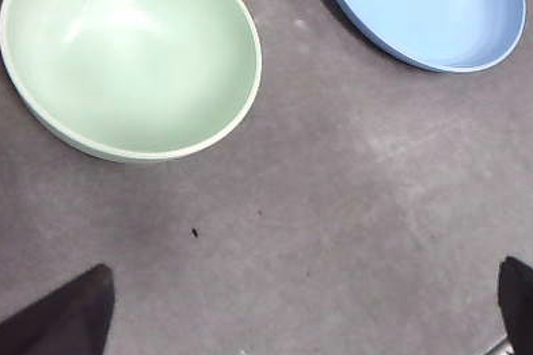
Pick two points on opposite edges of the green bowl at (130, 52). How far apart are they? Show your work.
Physical size ≈ 13.8 cm
Edges: (0, 46), (259, 46)
Size in the image = 259 − 0 = 259 px
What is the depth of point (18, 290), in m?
0.310
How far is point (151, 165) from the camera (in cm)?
36.7
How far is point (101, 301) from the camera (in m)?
0.117
